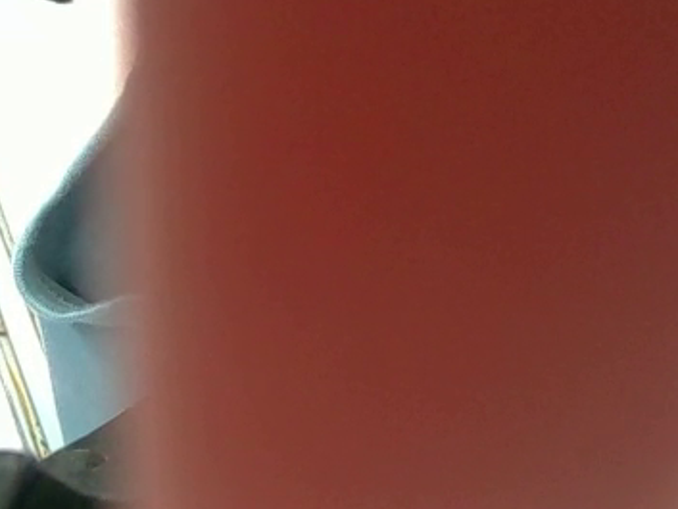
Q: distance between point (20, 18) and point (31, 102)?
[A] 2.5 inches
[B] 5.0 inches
[B]
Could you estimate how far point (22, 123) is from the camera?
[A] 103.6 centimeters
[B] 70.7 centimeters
[B]
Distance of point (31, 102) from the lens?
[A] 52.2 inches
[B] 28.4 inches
[B]
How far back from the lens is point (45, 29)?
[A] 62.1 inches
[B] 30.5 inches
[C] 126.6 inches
[B]
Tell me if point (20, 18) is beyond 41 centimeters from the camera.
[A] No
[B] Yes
[B]
